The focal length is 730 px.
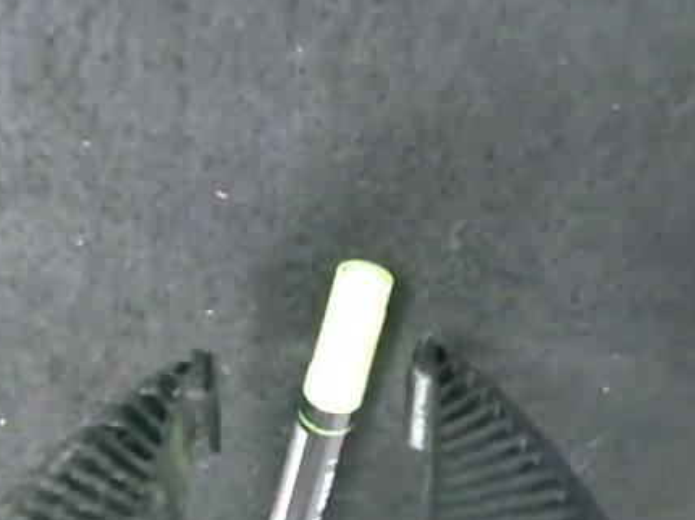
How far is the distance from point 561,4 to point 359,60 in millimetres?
29

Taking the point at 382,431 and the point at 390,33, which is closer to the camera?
the point at 390,33

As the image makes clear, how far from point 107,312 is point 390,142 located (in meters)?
0.058

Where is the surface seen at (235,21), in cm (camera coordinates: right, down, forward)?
(-1.6, -3.5, 10.6)

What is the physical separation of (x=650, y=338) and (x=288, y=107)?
7.4 cm

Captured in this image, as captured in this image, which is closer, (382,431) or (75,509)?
(75,509)

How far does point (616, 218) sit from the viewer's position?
0.398ft

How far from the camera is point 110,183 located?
0.117m

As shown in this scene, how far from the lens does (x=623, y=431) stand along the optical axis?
14.1 centimetres

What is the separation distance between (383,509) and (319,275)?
5.6 cm

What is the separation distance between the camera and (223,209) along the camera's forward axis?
0.391ft

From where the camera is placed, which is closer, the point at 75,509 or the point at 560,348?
the point at 75,509

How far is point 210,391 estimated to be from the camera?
121 mm

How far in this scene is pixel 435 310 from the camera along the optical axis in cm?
12.9

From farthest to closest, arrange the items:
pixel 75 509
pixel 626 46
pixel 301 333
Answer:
1. pixel 301 333
2. pixel 626 46
3. pixel 75 509

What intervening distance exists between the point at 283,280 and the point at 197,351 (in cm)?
2.1

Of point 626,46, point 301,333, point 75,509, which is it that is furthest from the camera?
point 301,333

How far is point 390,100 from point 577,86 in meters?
0.027

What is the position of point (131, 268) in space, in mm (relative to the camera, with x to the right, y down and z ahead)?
(-37, 2, 124)

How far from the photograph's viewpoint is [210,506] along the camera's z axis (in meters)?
0.150

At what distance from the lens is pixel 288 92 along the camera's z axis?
11.1 centimetres

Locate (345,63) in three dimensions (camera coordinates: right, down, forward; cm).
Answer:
(0.0, -2.9, 10.9)

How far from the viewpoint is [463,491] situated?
0.313 feet
